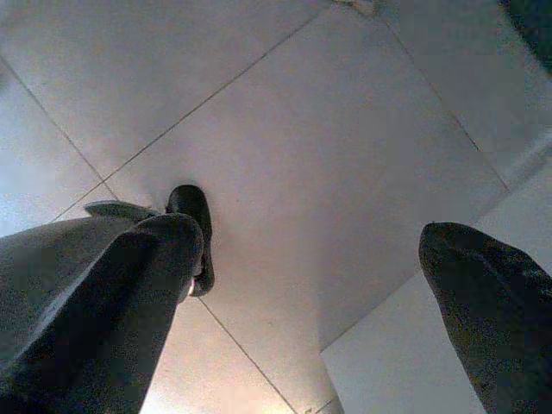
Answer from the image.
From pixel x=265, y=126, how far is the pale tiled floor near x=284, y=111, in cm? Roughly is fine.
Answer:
4 cm
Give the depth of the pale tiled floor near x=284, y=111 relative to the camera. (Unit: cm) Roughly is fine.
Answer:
61 cm
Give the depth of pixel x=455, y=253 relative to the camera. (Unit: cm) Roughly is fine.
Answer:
8 cm
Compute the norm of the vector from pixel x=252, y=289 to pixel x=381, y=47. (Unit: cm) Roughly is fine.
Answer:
49 cm
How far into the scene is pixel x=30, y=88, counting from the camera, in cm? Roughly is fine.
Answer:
58 cm
